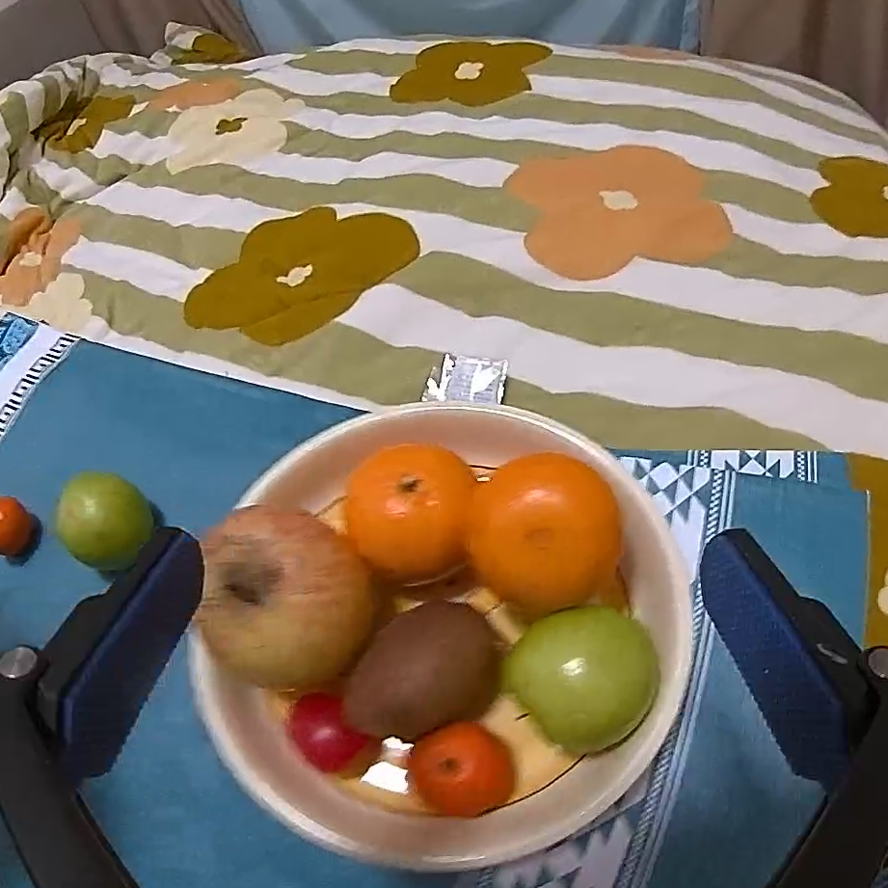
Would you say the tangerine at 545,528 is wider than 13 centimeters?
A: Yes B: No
B
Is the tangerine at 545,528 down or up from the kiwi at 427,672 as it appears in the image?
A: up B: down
A
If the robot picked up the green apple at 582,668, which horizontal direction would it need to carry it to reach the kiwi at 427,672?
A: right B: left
B
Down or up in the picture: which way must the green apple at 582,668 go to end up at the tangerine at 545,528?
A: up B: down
A
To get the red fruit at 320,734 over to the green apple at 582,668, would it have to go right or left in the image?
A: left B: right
B
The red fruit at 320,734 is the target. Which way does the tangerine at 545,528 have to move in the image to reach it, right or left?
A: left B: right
A
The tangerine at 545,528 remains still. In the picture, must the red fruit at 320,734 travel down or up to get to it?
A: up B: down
A
